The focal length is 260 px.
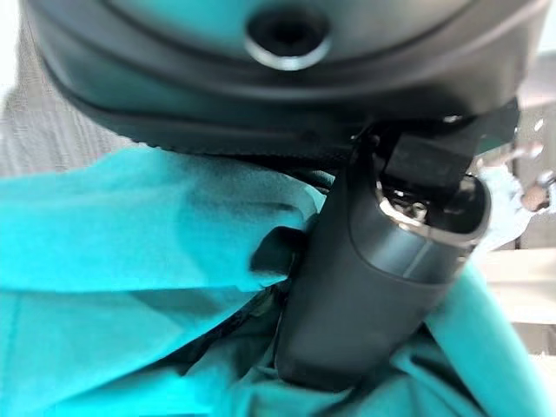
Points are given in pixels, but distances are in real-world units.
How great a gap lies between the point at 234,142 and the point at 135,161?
37 mm

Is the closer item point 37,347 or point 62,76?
point 62,76

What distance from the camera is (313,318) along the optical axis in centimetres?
7.4

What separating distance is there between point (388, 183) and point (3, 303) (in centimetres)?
11.1

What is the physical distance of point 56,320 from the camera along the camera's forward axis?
75 millimetres

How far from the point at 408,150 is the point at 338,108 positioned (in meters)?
0.021

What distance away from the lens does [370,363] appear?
0.077 metres

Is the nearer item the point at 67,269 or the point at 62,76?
the point at 62,76

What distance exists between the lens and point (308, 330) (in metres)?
0.075

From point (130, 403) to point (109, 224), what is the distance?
5.1 cm

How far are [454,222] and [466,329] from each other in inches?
1.20

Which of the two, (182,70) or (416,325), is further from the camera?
(416,325)

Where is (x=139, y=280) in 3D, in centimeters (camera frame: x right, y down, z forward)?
(-4.2, 1.7, 7.2)

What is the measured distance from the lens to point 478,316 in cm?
7.2

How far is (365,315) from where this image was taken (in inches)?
2.75

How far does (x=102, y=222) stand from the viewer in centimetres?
7.7

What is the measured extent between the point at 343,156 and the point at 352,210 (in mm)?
21

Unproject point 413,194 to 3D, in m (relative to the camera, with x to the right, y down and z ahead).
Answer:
(0.032, -0.006, 0.068)

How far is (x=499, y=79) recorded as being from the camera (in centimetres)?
5.1

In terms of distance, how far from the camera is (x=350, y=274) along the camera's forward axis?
0.219 feet

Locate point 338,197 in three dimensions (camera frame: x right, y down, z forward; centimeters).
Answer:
(1.3, -0.6, 7.0)
